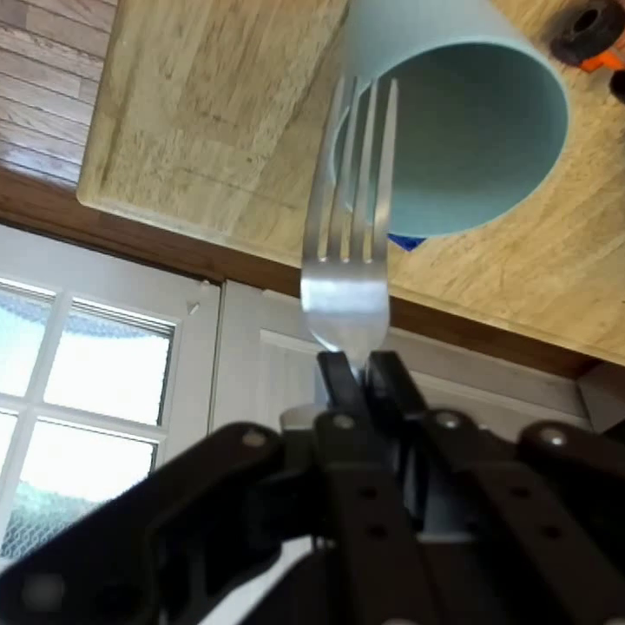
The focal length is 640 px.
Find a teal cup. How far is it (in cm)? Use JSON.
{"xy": [483, 109], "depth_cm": 28.6}
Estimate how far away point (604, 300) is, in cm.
49.6
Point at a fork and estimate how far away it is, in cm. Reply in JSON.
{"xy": [344, 274], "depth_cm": 19.1}
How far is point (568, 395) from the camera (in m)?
2.123
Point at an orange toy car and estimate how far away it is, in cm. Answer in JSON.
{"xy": [602, 42], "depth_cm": 29.3}
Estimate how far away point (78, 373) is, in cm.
157.0
